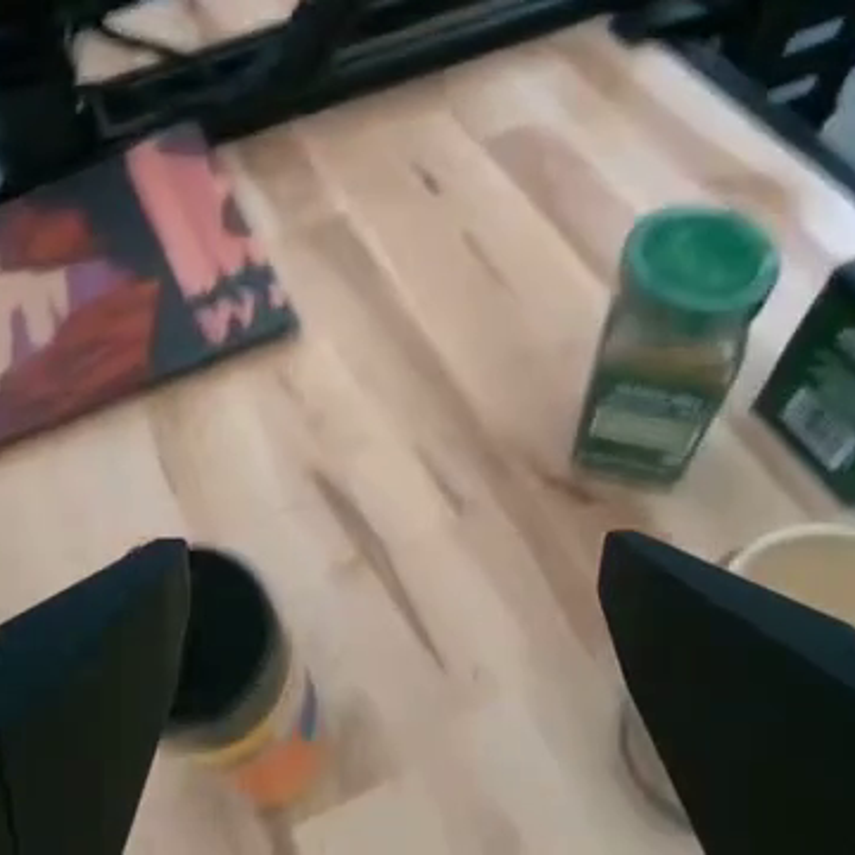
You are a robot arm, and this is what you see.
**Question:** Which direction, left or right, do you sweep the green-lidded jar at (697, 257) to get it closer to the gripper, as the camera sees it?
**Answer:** left

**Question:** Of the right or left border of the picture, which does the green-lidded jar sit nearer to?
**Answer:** right

